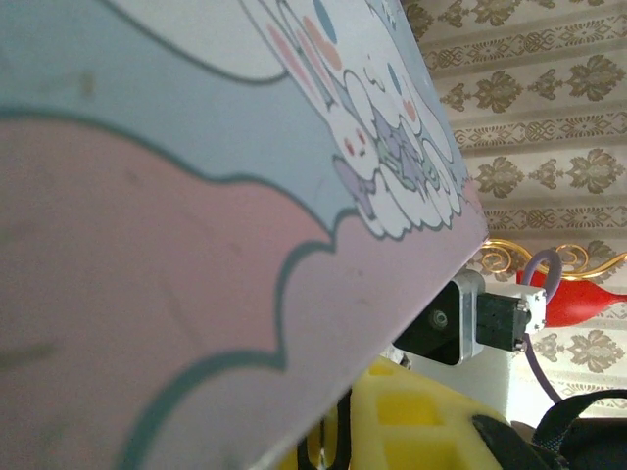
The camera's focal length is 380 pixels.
From the lens, the surface at x=586, y=148 is about 584 mm away.
The photo places the surface at x=502, y=191 at a depth of 633 mm.
The surface at x=613, y=131 sits 569 mm from the camera.
The depth of the surface at x=525, y=159 is 616 mm.
The surface at x=537, y=71 appears at a camera distance of 604 mm.
